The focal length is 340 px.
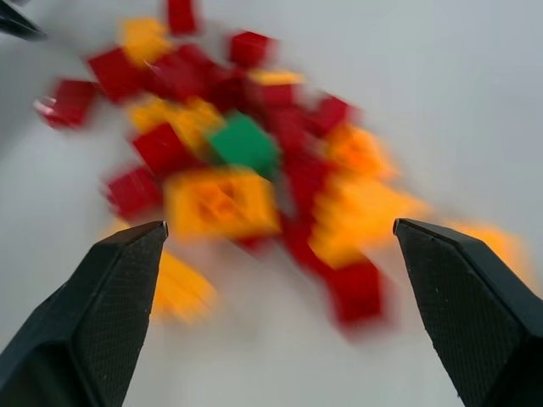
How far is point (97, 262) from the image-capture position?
7.0 centimetres

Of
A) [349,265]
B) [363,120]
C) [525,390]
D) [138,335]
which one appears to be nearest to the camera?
[525,390]

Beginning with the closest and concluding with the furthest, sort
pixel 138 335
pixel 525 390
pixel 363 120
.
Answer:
pixel 525 390, pixel 138 335, pixel 363 120

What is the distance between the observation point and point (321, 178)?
18.7 centimetres

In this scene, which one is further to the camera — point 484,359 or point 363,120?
point 363,120

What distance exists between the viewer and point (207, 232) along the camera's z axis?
0.17 metres

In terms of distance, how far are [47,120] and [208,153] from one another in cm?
12.7

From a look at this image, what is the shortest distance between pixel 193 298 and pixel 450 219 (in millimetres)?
152

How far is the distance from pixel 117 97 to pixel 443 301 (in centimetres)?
24.3

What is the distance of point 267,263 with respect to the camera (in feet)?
0.64

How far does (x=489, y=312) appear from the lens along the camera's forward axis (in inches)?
2.46

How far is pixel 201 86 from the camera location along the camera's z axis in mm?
227

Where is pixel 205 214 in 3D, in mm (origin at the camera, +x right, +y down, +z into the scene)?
(-31, 6, 169)

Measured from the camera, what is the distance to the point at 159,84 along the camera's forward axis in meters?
0.23

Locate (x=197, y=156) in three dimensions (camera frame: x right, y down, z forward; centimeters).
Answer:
(-4.4, -2.9, 21.0)

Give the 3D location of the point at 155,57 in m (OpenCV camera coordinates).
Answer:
(-0.081, -0.107, 0.242)

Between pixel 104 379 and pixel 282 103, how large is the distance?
18.0 cm

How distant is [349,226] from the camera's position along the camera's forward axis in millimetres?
168

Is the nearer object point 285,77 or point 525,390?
point 525,390

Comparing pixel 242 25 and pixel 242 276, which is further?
pixel 242 25

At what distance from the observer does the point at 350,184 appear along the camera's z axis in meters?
0.18

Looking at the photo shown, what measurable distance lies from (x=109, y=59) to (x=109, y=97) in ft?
0.09

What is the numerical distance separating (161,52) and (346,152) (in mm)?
155
